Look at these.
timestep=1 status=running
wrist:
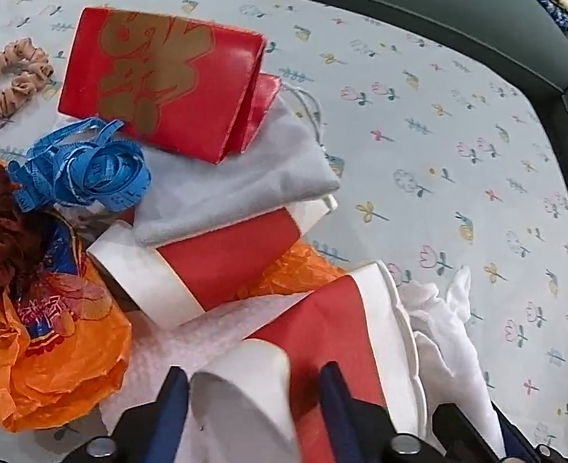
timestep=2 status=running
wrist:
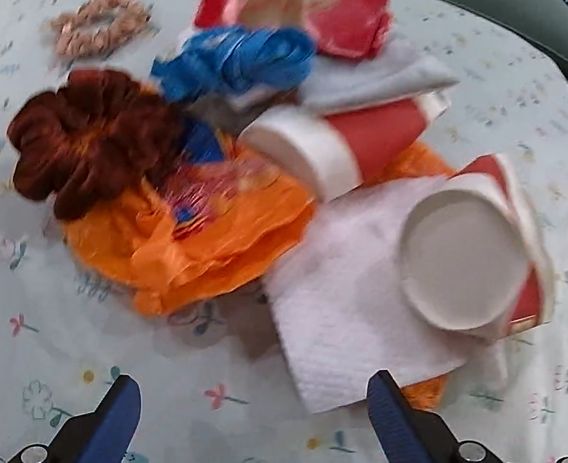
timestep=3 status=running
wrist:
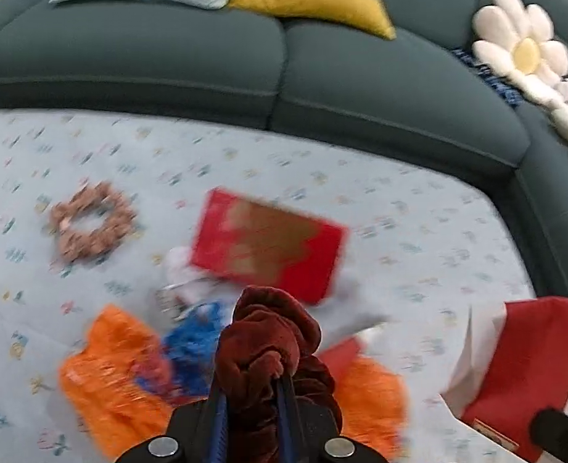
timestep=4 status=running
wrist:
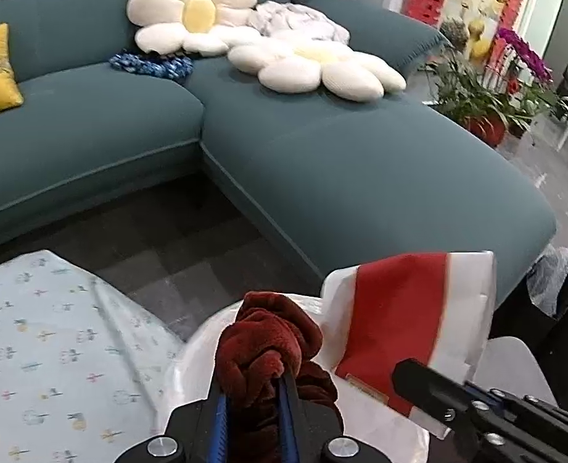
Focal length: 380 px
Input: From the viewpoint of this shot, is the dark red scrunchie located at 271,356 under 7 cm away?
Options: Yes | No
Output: No
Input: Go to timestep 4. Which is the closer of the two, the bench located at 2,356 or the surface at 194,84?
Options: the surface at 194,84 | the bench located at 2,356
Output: the bench located at 2,356
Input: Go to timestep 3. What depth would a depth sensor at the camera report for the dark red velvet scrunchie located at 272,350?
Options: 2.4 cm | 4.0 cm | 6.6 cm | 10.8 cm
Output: 10.8 cm
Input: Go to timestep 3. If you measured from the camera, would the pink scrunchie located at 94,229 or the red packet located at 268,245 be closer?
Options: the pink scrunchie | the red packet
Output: the red packet
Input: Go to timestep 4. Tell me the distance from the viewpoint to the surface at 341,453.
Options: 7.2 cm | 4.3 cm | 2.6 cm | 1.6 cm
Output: 7.2 cm
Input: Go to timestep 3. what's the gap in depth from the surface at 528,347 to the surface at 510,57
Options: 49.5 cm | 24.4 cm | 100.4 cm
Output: 100.4 cm
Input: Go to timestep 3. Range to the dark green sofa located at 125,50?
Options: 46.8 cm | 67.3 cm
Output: 67.3 cm
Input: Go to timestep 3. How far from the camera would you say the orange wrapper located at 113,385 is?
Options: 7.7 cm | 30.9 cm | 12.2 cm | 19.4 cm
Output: 19.4 cm
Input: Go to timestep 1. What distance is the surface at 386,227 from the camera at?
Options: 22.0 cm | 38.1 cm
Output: 22.0 cm
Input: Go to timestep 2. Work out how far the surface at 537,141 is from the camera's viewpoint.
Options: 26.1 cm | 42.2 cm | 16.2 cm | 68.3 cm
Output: 26.1 cm
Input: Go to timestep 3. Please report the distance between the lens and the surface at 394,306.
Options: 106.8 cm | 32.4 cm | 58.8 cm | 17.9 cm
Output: 32.4 cm
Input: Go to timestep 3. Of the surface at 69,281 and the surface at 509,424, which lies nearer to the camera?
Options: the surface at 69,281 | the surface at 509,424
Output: the surface at 509,424
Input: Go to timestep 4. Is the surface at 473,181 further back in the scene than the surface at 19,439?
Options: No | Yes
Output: Yes
